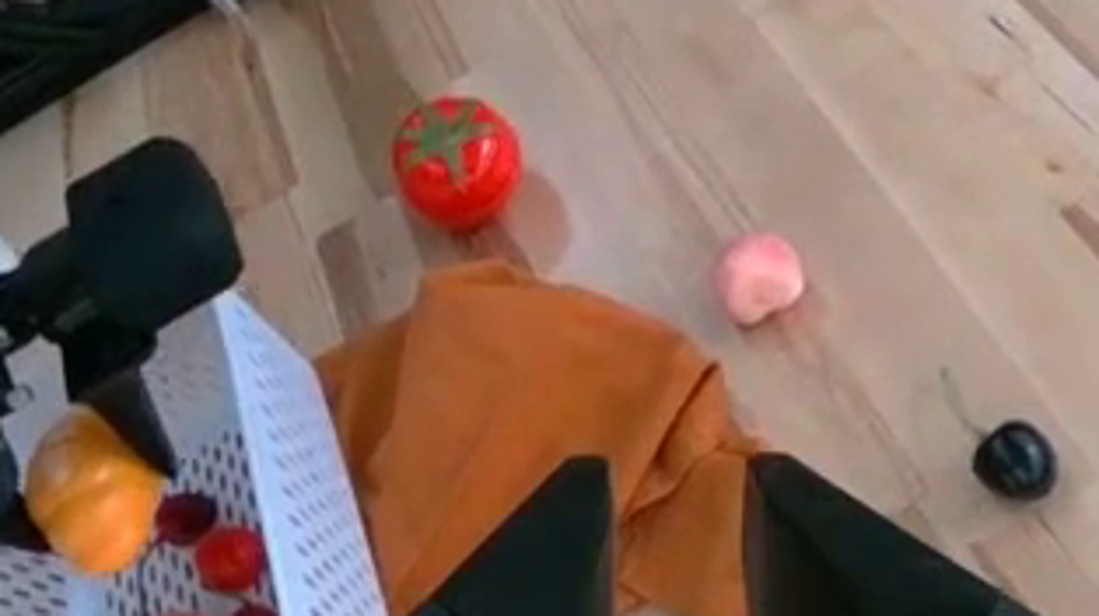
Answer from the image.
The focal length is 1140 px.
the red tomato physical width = 52 mm
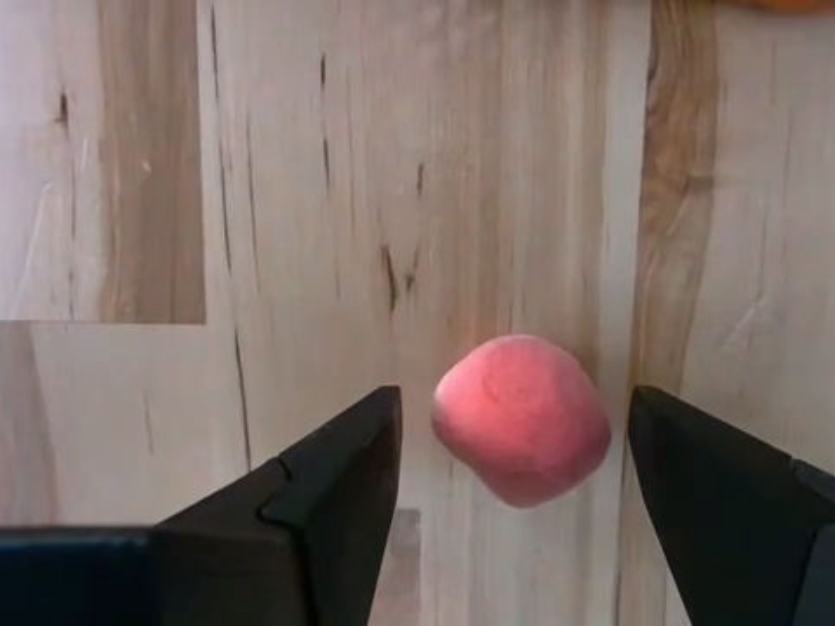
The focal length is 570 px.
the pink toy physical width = 32 mm
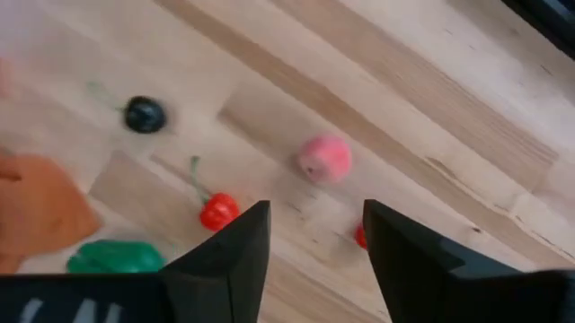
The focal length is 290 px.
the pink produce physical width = 39 mm
